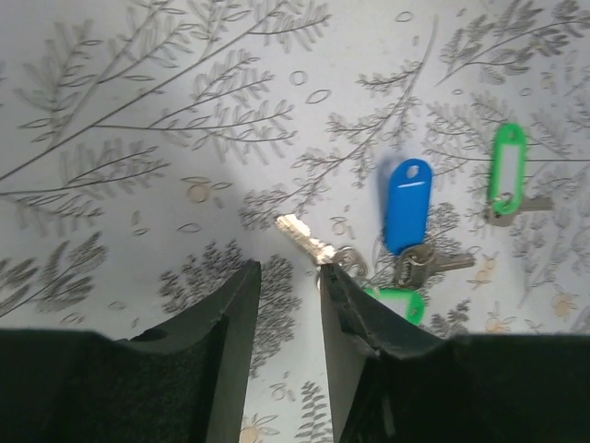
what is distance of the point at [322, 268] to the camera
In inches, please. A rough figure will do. That's 6in.
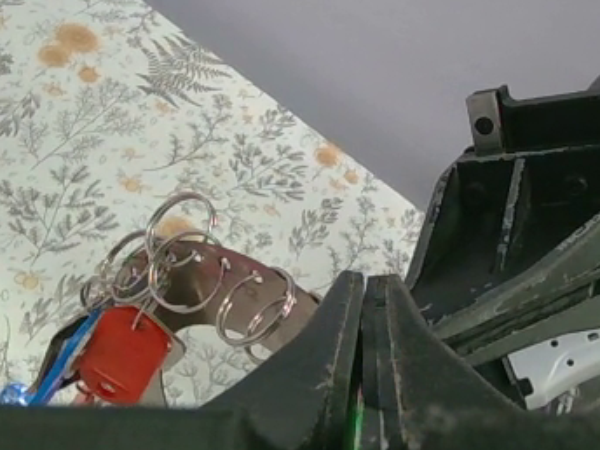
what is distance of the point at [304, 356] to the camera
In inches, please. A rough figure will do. That's 4in.
